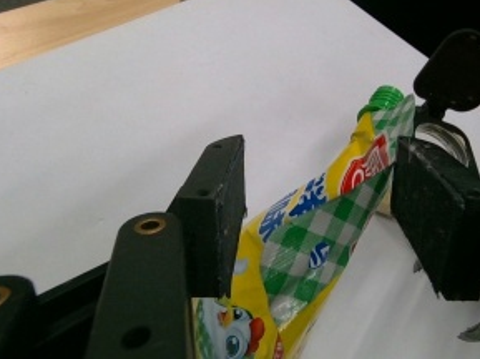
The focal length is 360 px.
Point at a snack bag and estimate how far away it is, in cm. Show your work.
Pixel: (299, 238)
Edges: (271, 207), (351, 251)
Apparent span = sqrt((351 - 271)^2 + (251 - 207)^2) = 91 px
Real span: about 4.4 cm
Depth = focal length * real span / apparent span = 360 * 4.4 / 91 = 17.4 cm
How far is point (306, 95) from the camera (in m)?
0.427
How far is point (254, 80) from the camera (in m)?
0.409
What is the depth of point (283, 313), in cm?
16.6
